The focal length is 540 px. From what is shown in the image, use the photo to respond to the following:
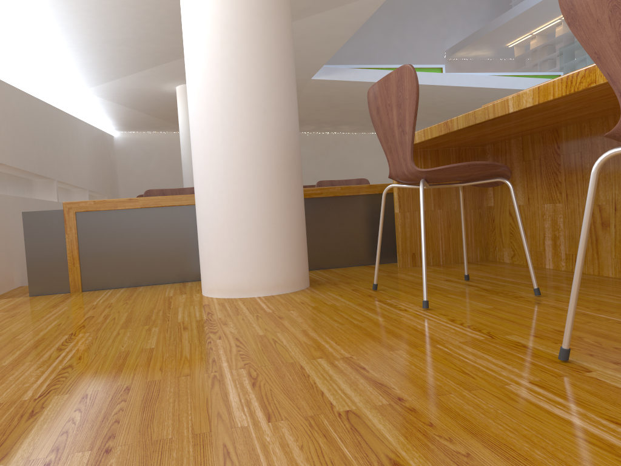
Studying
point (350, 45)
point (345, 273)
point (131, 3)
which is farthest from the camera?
point (350, 45)

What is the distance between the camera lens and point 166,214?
2.52 m

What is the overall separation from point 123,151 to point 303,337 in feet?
41.1

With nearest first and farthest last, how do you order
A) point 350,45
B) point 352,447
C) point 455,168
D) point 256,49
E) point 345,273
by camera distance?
point 352,447 < point 455,168 < point 256,49 < point 345,273 < point 350,45

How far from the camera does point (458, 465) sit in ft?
2.01

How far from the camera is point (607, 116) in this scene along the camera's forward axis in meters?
1.83

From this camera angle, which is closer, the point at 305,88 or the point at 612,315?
the point at 612,315

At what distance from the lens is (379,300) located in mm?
1715

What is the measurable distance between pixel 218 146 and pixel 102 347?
880 mm

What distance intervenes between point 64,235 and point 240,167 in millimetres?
1016

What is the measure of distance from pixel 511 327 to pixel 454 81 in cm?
906

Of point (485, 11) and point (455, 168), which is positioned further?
point (485, 11)

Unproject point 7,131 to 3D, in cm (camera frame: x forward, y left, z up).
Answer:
(467, 263, 88)

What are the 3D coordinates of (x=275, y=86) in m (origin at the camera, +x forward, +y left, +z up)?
(1.96, 0.13, 0.53)

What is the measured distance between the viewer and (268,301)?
6.02 feet

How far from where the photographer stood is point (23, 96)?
5.27 metres

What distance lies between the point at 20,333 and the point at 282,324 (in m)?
0.77

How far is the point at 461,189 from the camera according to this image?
6.24 feet

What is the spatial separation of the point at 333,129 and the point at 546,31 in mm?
5482

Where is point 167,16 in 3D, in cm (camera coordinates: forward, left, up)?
(598, 160, 241)

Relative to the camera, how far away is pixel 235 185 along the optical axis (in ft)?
6.33

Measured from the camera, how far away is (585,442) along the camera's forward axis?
2.12ft

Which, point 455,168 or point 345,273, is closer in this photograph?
point 455,168
